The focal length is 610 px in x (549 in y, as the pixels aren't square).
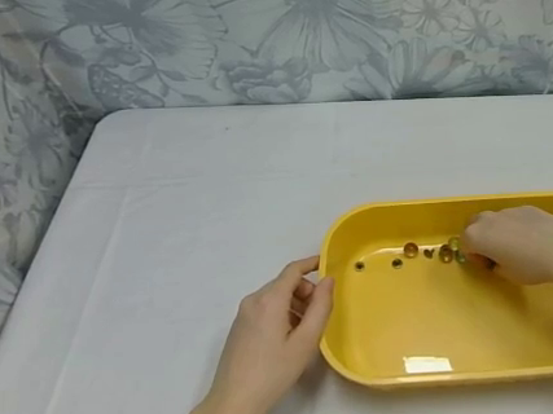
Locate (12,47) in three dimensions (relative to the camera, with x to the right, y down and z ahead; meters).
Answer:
(-0.254, -0.179, 0.662)

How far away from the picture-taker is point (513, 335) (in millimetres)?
497

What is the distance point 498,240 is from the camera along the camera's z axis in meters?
0.448

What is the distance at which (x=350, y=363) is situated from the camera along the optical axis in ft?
1.698

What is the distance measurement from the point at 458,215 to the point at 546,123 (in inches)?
6.75

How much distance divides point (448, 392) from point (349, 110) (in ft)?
1.134

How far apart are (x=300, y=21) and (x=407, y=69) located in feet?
0.471

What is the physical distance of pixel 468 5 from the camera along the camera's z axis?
1.854 feet

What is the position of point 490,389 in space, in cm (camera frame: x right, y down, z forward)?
(16.7, 16.0, 48.3)

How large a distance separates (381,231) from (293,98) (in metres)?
0.229

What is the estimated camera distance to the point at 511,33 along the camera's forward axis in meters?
0.584

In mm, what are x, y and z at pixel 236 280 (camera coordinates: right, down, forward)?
(-32, 71, 594)

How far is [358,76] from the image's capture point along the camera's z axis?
66.5 cm

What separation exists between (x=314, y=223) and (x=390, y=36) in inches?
8.81

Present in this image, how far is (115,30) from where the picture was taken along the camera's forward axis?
0.632 meters

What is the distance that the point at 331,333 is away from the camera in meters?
0.539

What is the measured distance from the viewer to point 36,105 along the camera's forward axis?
2.283 feet
